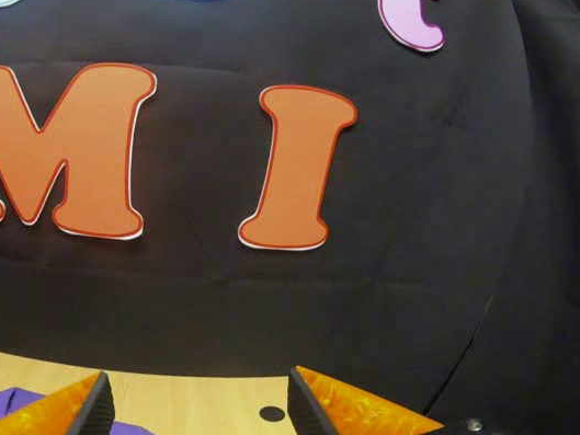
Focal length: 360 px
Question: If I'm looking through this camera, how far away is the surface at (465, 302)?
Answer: Its depth is about 794 millimetres.

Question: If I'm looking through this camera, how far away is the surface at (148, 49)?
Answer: Its depth is about 434 millimetres.

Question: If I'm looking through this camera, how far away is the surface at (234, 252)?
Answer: Its depth is about 588 millimetres.

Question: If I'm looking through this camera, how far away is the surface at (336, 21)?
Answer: Its depth is about 509 millimetres.

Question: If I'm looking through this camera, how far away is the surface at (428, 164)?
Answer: Its depth is about 641 millimetres.

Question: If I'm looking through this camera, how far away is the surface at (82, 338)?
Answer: Its depth is about 584 millimetres.

